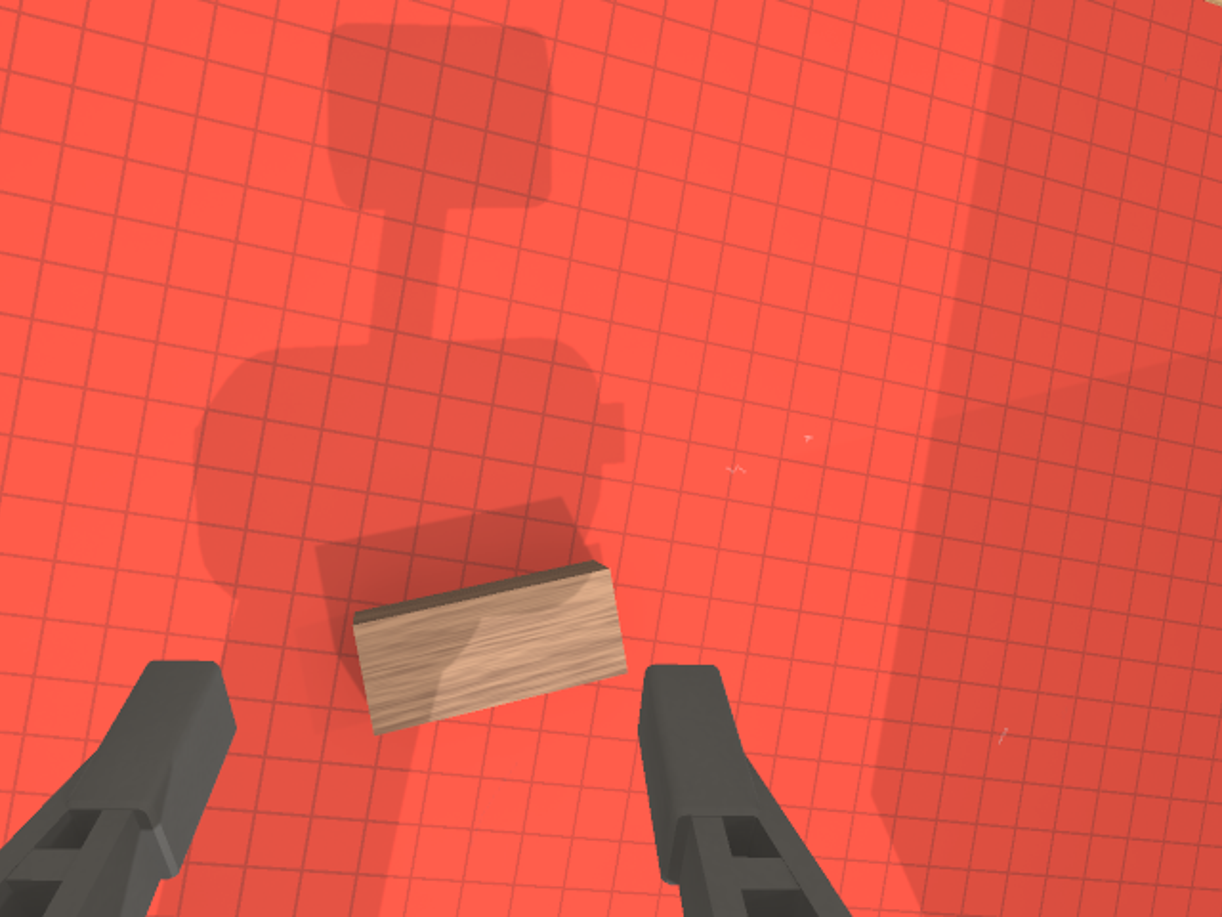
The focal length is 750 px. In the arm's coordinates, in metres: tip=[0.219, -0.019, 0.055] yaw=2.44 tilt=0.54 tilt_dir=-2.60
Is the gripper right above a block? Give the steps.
Block: pixel (487, 644)
Where the gripper would land: (401, 551)
Offset right in the image ≈ 0.021 m
Offset up in the image ≈ -0.022 m
Image right, in the arm's axes = (cos(yaw), sin(yaw)) = (cos(2.44), sin(2.44)) = (-0.764, 0.645)
Image up, in the arm's axes = (-sin(yaw), cos(yaw)) = (-0.645, -0.764)
Move = offset right × image right + offset up × image up = 0.021 × (-0.764, 0.645) + (-0.022) × (-0.645, -0.764) = (-0.002, 0.030) m
New position = tip + move = (0.219, -0.019) + (-0.002, 0.030) = (0.217, 0.011) m
Distance to move = √((-0.002)² + 0.030²) = 0.030 m
Lined up (within 0.02 m)? 0.030 ≥ 0.02, so no
